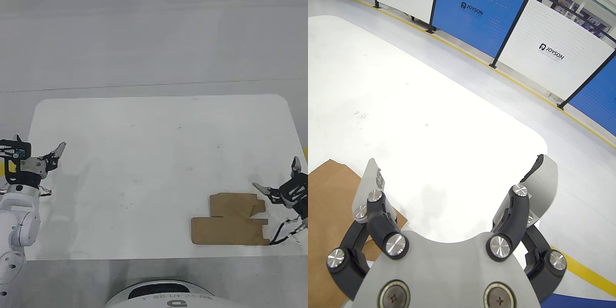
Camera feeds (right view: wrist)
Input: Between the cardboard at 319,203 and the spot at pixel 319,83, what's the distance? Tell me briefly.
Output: Looks like 27.9 cm.
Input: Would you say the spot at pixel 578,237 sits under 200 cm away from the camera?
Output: yes
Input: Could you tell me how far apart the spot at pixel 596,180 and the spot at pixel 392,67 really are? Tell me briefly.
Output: Around 232.5 cm, point to point.
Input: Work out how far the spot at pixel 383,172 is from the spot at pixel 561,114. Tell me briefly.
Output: Just about 289.0 cm.
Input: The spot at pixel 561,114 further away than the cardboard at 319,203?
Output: yes
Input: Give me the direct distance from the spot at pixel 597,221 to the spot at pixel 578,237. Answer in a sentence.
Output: I'd say 37.2 cm.
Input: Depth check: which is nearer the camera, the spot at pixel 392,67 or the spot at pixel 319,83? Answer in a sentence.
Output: The spot at pixel 319,83 is closer to the camera.
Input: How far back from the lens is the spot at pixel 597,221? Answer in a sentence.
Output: That's 132.8 cm.
